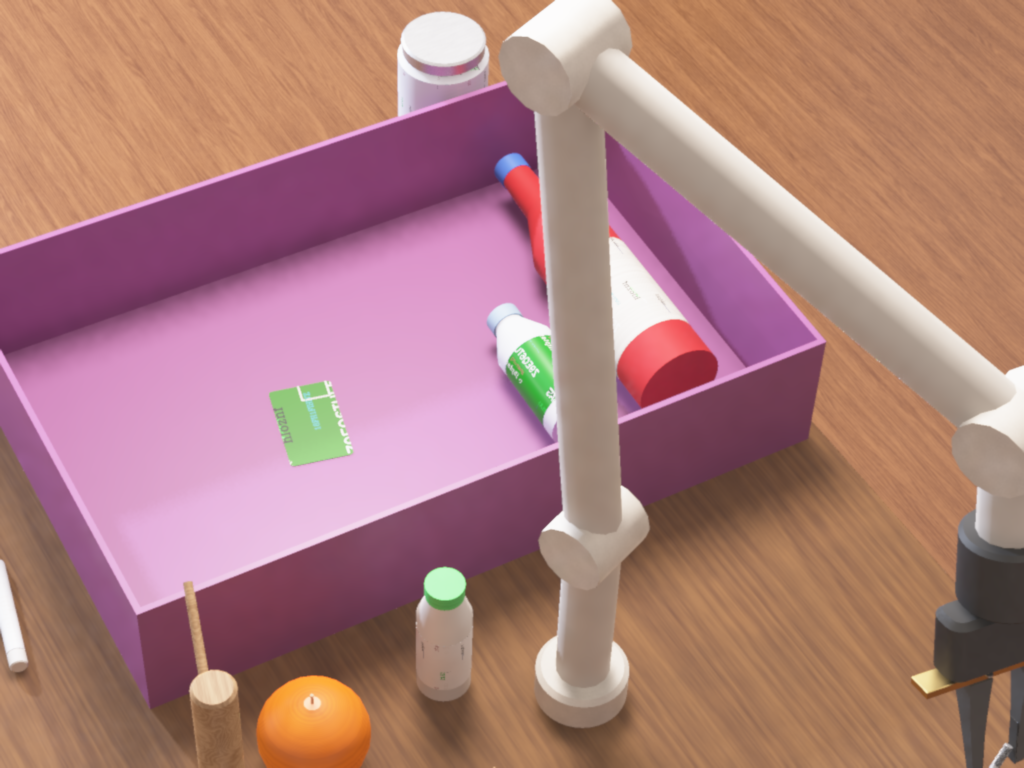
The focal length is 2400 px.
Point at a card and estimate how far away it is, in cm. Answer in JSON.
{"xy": [310, 423], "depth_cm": 202.1}
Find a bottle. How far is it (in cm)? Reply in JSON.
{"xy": [444, 637], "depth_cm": 177.8}
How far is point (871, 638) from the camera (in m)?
1.892
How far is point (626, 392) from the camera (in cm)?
205.6
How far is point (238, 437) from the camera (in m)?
2.009
